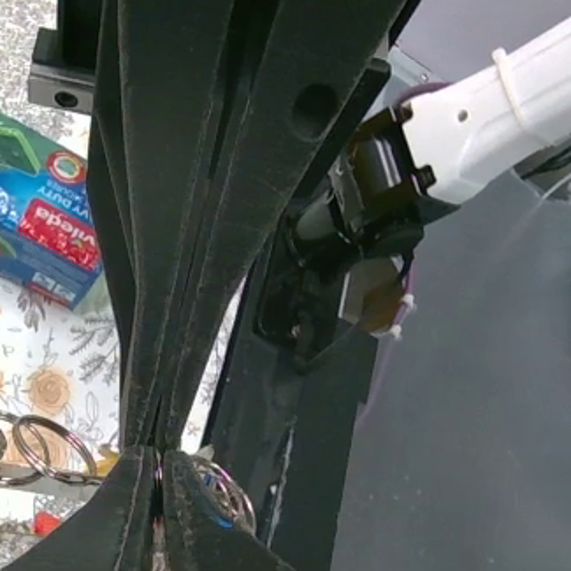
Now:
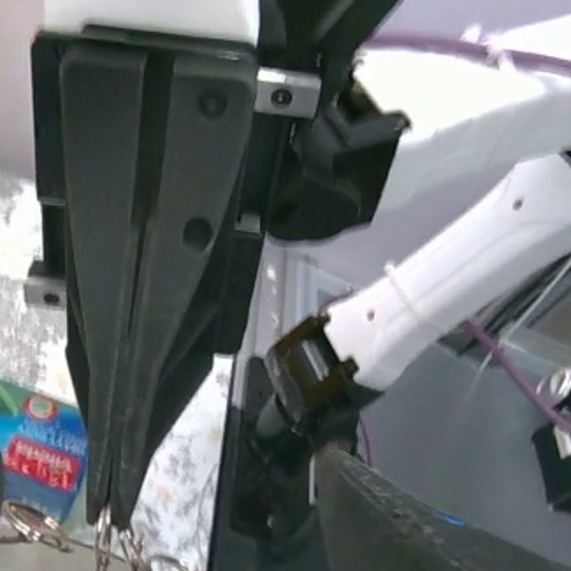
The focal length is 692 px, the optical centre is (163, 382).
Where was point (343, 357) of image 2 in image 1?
[419, 164]
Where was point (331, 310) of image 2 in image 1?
[414, 102]
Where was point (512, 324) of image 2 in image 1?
out of view
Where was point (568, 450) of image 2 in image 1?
out of view
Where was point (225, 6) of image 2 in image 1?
out of view
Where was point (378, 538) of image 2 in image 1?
on the gripper
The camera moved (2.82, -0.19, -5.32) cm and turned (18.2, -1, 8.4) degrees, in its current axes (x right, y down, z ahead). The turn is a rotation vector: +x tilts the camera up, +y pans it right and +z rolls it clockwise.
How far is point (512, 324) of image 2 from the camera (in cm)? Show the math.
In image 1: out of view, so can't triangulate
Depth by eye: about 79.6 cm
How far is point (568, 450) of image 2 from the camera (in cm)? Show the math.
In image 1: out of view, so can't triangulate
Depth by eye: about 71.9 cm
